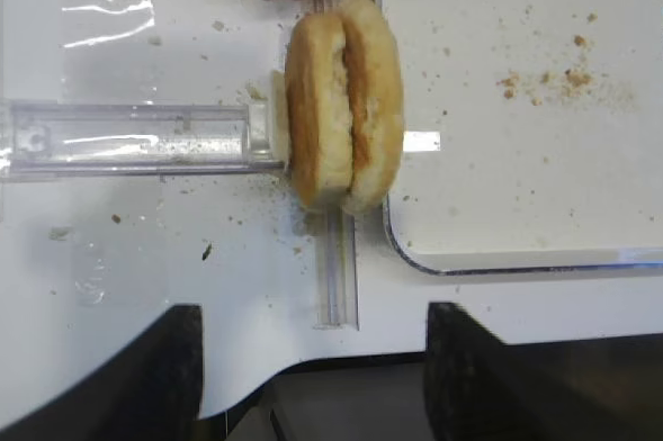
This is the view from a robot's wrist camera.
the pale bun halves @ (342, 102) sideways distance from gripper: right: 1.3cm
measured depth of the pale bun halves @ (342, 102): 21.7cm
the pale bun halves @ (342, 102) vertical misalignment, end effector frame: up: 3.2cm
